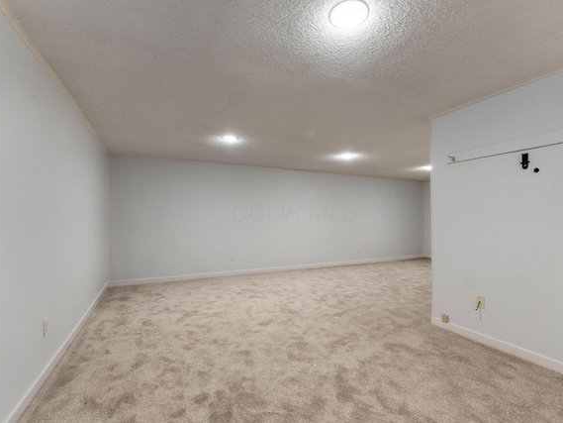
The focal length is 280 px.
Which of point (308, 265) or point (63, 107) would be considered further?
point (308, 265)

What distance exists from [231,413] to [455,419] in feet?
4.43

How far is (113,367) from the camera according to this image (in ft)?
7.67

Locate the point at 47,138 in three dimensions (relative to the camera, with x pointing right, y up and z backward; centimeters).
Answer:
(-181, 57, -226)

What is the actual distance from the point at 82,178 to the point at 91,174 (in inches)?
21.6

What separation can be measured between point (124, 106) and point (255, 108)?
4.45ft

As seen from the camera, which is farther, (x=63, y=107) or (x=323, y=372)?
(x=63, y=107)

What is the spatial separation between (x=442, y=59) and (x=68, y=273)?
3.68m

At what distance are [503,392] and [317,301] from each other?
7.87 ft

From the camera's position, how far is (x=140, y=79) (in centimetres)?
240

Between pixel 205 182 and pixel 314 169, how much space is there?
8.31 feet

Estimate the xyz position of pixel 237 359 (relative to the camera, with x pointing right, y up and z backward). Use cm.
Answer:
(-37, -126, -242)

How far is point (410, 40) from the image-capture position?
177 centimetres

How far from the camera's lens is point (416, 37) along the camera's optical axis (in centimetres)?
174

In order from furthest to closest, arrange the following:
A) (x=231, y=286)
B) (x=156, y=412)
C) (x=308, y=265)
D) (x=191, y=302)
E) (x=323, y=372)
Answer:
(x=308, y=265), (x=231, y=286), (x=191, y=302), (x=323, y=372), (x=156, y=412)

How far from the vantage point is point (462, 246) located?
2835 mm

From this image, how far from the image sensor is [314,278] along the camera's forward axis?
557cm

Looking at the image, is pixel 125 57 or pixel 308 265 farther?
pixel 308 265

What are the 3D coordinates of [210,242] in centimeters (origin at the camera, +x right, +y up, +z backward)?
(-144, -62, -579)

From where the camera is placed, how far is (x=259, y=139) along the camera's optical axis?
414 cm

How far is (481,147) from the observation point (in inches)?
105

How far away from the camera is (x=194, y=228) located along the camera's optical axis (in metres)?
5.67

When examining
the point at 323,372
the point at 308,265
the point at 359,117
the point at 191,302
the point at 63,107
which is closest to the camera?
the point at 323,372
